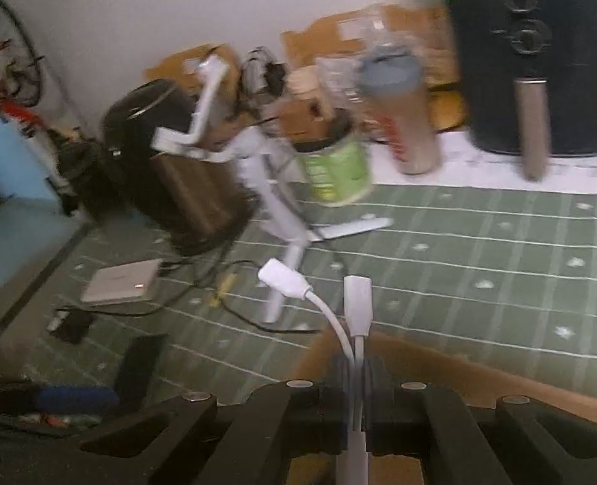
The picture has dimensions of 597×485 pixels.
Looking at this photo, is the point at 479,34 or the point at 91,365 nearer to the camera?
the point at 479,34

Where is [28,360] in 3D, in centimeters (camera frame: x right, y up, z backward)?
(-50.3, -21.0, -74.9)

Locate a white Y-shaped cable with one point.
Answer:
(354, 317)

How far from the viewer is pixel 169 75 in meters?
1.482

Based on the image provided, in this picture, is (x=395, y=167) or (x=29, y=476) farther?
(x=395, y=167)

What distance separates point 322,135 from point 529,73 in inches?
11.40

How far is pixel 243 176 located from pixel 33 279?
249.6 centimetres

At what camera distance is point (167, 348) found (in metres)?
0.624

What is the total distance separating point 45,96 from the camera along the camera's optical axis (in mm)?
1848

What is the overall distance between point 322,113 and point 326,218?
156mm

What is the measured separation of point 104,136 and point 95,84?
140.8 centimetres

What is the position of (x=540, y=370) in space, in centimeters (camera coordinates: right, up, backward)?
(22.4, -12.0, -39.0)

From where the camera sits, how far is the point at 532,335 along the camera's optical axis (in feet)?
1.382

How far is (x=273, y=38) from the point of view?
1189 mm

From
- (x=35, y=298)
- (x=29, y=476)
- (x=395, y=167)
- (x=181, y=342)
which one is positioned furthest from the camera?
(x=35, y=298)

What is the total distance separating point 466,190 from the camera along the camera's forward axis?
0.624 meters

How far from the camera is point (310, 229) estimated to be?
69.7cm

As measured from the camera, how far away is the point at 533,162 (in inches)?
21.23
